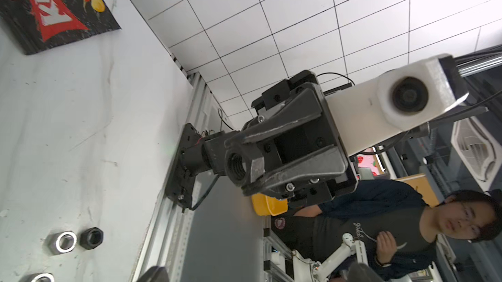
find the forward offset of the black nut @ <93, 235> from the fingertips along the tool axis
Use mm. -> 167 mm
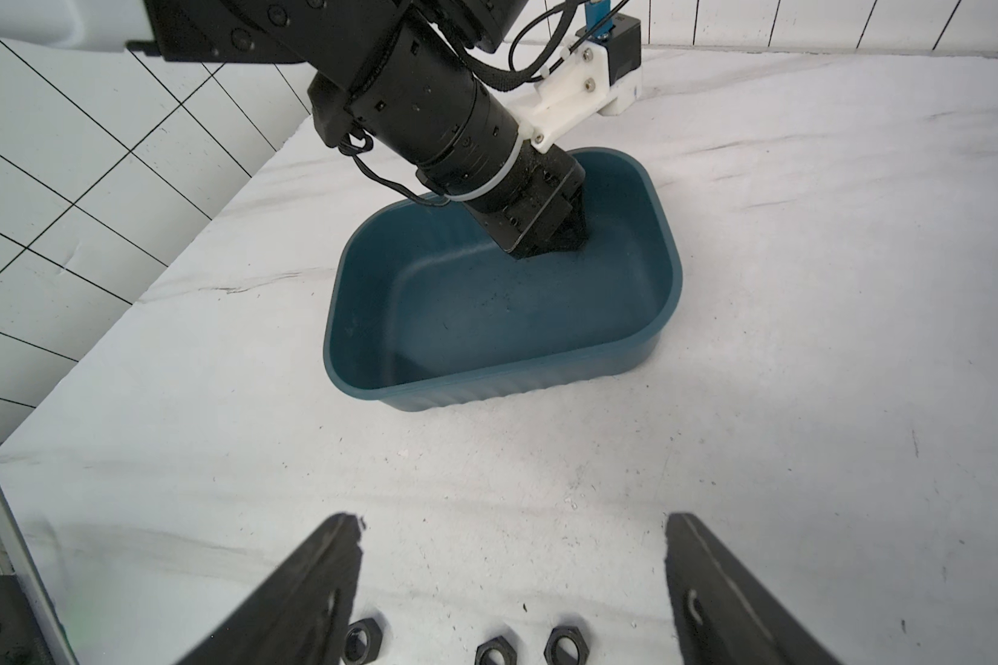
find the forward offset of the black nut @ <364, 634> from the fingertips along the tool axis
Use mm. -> 74 mm
